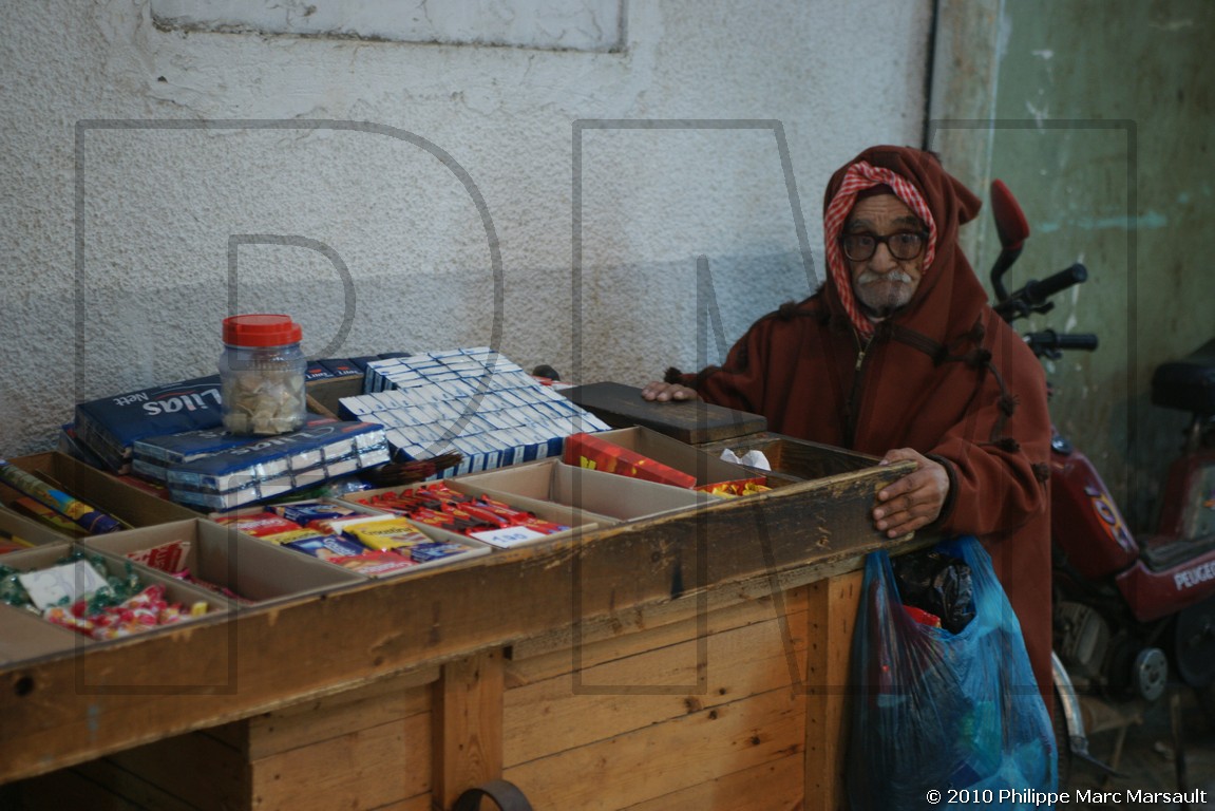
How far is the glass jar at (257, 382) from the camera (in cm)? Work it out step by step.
Edges: (262, 314), (262, 436)
Real size ≈ 17.3 cm
Size in the image = 436 - 314 = 122 px
Focal length ≈ 2370 px
Distance from the camera = focal length * real size / size in the image = 2370 * 17.3 / 122 = 336.1 cm
